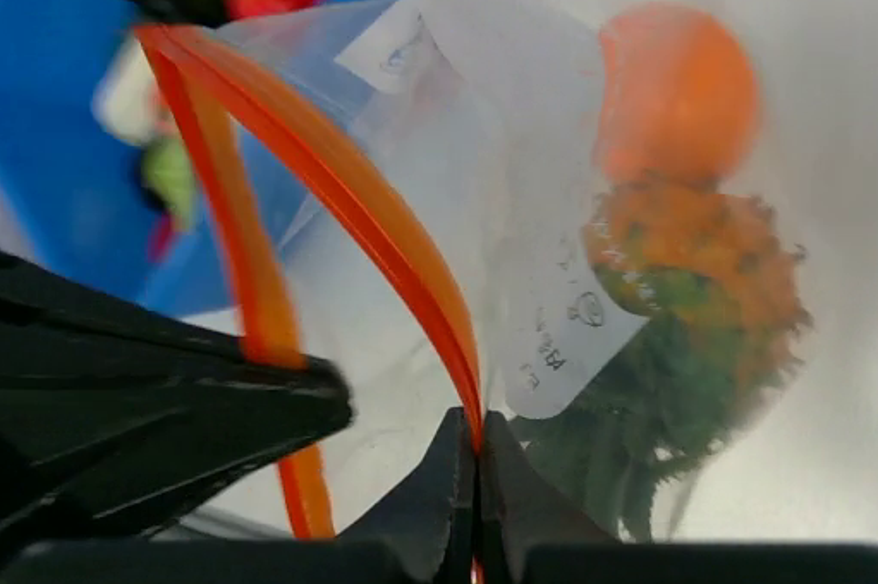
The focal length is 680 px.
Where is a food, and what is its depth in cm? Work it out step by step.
Position in the image: (681, 98)
Edges: (676, 179), (680, 5)
Size in pixels = √((680 − 676)² + (179 − 5)²) = 174 px
Real size ≈ 9.9 cm
Distance from the camera = focal length × real size ÷ size in pixels = 680 × 9.9 ÷ 174 = 38.7 cm
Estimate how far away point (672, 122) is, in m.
0.368
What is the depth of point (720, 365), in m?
0.358
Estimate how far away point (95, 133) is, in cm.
57.1
